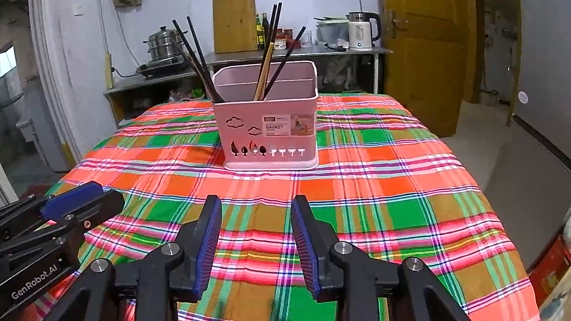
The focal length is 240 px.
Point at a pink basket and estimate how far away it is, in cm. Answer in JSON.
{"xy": [270, 134], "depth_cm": 33.7}
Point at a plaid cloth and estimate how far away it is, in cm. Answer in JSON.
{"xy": [394, 193], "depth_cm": 26.5}
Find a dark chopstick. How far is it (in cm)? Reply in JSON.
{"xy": [206, 80], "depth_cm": 32.9}
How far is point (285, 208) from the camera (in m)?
0.281
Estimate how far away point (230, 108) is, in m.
0.326
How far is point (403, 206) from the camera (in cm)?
24.3
